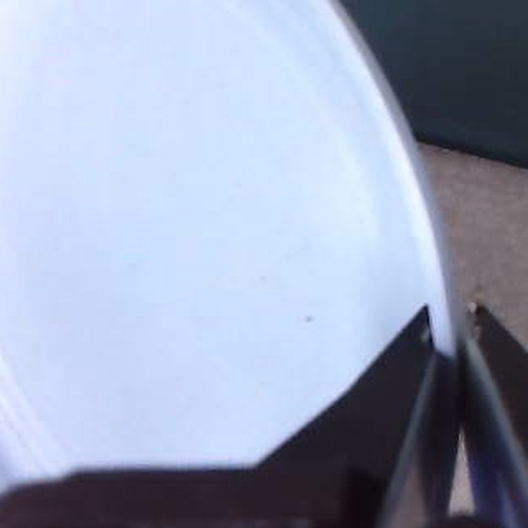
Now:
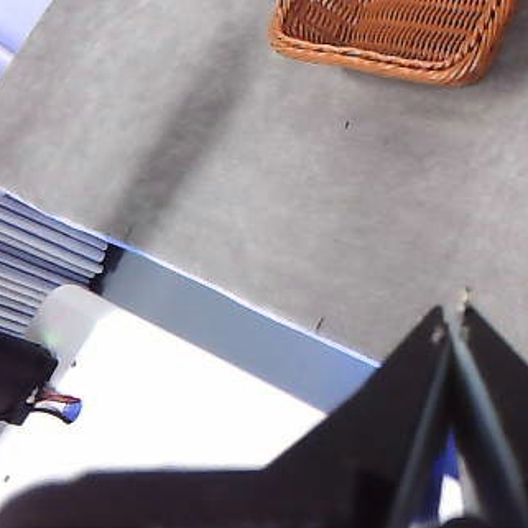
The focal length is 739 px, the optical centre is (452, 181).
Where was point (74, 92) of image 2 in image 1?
out of view
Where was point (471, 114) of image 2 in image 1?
hidden
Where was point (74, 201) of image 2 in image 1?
out of view
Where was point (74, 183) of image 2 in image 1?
out of view
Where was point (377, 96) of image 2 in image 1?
hidden
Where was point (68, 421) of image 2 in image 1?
out of view
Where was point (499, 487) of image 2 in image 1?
on the gripper
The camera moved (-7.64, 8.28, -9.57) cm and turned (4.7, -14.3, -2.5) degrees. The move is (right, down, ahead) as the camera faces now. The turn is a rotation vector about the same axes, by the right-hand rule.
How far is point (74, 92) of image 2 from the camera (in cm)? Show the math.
Same point in image 1: out of view, so can't triangulate
Estimated depth ≈ 73.6 cm
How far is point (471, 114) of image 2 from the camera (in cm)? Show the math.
Same point in image 1: hidden, so can't triangulate
Estimated depth ≈ 52.1 cm
